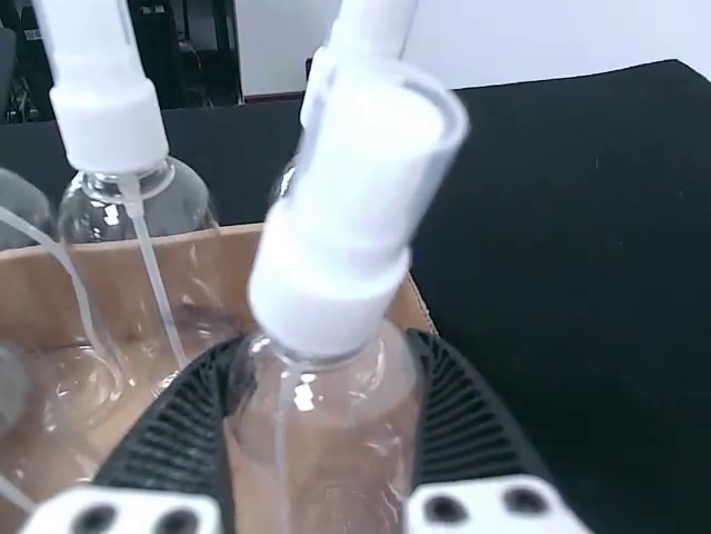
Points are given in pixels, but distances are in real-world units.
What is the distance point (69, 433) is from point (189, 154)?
174 millimetres

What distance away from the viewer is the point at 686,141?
32.4 centimetres

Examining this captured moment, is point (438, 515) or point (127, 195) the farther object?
point (127, 195)

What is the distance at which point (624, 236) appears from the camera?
0.262m

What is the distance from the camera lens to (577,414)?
196mm

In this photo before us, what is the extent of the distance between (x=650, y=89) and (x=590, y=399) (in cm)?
26.9

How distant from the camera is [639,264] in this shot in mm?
249

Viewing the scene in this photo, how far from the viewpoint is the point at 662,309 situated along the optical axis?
23.0 cm

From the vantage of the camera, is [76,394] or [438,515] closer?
[438,515]

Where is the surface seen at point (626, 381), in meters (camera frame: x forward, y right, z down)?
(0.205, 0.112, 0.049)

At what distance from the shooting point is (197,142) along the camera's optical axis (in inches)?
12.12

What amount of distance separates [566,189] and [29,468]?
0.916 ft

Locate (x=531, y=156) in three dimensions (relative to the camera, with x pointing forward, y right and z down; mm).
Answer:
(301, 108, -62)

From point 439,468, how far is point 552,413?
5.07 inches

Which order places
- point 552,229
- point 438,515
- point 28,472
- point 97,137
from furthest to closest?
point 552,229 → point 28,472 → point 97,137 → point 438,515

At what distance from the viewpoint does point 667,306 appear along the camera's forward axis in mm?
232

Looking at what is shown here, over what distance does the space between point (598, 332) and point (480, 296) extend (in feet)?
0.169

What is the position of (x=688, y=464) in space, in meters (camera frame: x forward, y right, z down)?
(0.183, 0.124, 0.074)

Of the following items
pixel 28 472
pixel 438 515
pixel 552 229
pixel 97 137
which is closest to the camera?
pixel 438 515

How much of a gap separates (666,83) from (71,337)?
1.356 feet

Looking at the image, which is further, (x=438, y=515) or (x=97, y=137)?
(x=97, y=137)

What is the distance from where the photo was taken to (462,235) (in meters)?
0.256

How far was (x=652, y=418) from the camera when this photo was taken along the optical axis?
19.5 centimetres
